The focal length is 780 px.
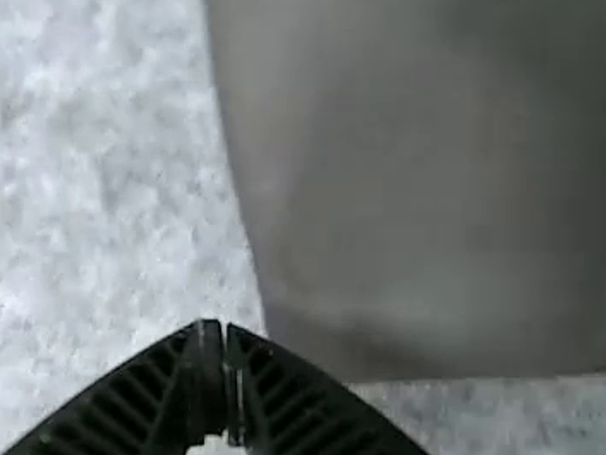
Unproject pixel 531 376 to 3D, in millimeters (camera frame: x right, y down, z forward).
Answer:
(52, 34, 182)

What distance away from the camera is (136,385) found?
0.364ft

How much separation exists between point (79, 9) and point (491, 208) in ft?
0.292

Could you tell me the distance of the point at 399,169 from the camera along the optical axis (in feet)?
0.514

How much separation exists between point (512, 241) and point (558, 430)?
5.7 centimetres

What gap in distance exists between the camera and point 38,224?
6.47 inches

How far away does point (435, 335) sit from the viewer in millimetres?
175

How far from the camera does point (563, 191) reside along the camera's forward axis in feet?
0.519

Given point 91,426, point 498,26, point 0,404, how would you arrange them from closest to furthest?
1. point 91,426
2. point 498,26
3. point 0,404

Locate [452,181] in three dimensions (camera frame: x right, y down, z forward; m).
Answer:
(0.030, -0.009, 0.158)

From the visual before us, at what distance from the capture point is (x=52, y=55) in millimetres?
146

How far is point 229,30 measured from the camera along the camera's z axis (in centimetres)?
14.5

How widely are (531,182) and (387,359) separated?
0.169ft

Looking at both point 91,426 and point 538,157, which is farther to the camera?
point 538,157

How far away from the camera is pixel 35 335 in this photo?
0.178 meters

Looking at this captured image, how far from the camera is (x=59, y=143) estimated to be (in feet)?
0.509

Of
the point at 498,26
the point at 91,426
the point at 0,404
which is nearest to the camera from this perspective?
the point at 91,426

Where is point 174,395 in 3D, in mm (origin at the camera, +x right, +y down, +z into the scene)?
(-19, 24, 112)

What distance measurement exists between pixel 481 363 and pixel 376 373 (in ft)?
0.077

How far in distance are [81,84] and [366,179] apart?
0.195 feet
